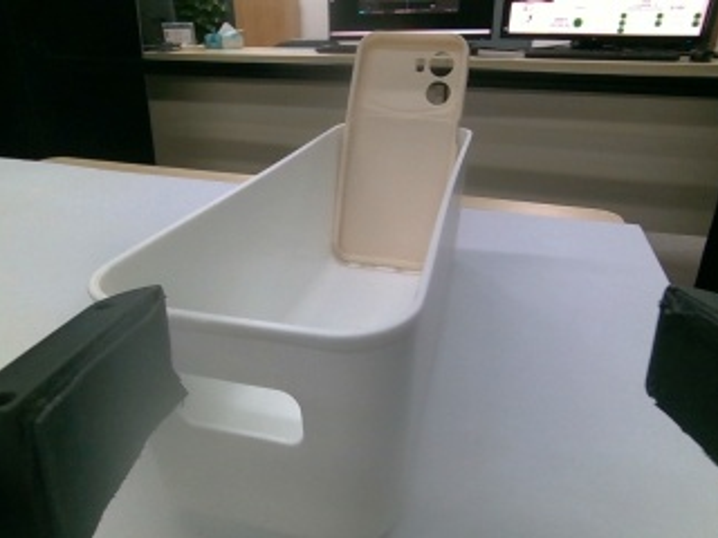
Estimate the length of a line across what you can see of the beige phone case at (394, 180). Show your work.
Physical size ≈ 16.8 cm
Opposite edges: (383, 264), (415, 34)
Apparent size = √((415 − 383)² + (264 − 34)²) = 232 px
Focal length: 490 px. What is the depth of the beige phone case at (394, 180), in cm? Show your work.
Depth = focal length × physical size ÷ apparent size = 490 × 16.8 ÷ 232 = 35.5 cm
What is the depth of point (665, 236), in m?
1.52
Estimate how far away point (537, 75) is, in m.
1.07
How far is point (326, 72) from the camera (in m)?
1.18
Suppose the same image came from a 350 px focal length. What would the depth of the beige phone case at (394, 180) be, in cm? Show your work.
Depth = focal length × physical size ÷ apparent size = 350 × 16.8 ÷ 232 = 25.3 cm
